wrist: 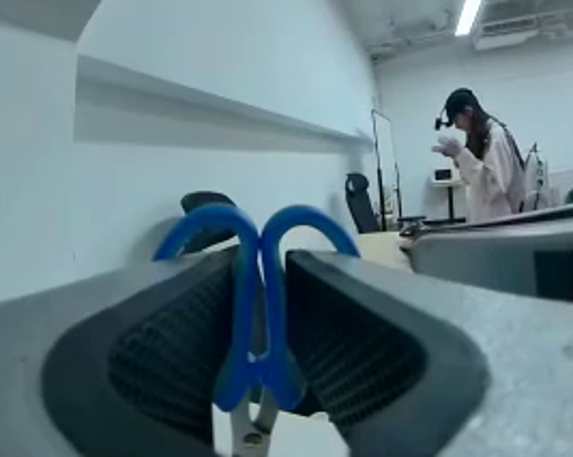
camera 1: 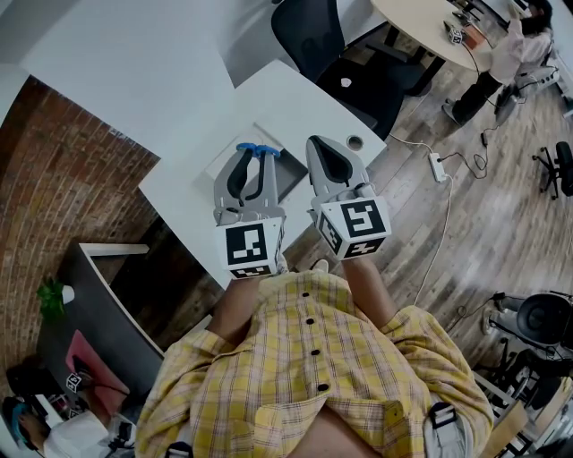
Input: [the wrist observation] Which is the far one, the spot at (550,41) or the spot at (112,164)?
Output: the spot at (550,41)
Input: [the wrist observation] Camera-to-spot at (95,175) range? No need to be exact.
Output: 0.7 m
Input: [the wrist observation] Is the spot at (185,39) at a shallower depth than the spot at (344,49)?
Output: yes
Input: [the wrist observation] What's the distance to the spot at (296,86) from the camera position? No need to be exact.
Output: 1.5 m
